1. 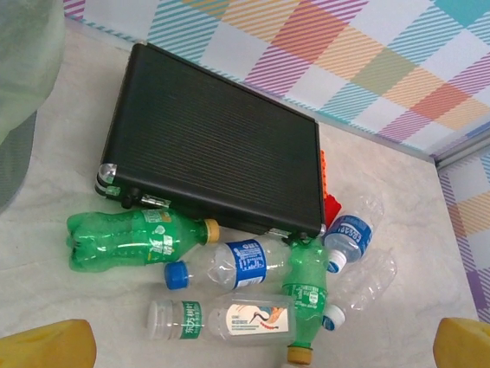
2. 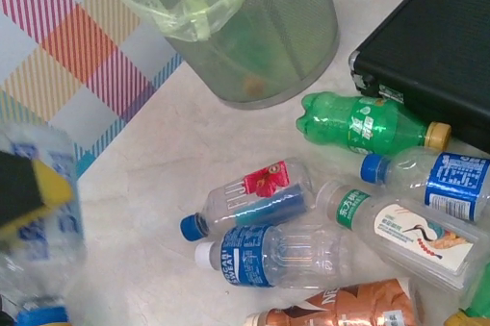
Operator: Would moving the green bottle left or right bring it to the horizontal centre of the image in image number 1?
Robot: right
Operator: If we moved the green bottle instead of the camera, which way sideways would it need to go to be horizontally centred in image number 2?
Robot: left
